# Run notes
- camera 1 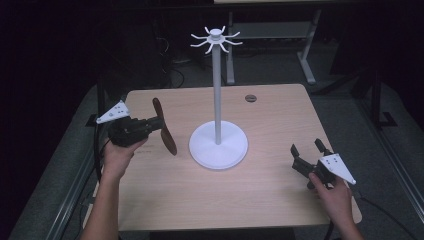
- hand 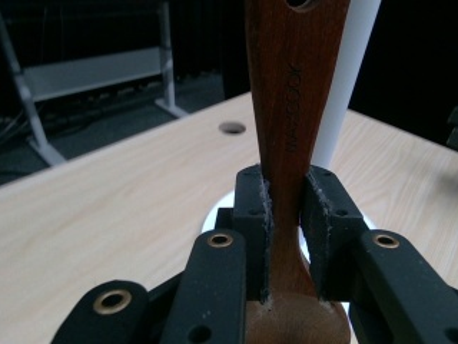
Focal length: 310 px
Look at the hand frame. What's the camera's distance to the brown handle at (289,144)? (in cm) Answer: Roughly 8.9 cm.
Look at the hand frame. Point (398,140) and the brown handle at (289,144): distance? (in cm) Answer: Roughly 55.9 cm.
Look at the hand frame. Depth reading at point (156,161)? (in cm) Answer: Roughly 46.6 cm.
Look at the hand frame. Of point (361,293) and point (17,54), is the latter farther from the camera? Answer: Yes.
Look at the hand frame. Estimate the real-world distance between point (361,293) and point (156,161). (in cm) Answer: Roughly 42.1 cm.
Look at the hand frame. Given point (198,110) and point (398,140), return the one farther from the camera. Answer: Point (198,110).
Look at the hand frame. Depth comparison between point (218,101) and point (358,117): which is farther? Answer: Point (218,101).
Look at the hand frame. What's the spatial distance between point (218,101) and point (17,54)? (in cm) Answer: Roughly 119.5 cm.
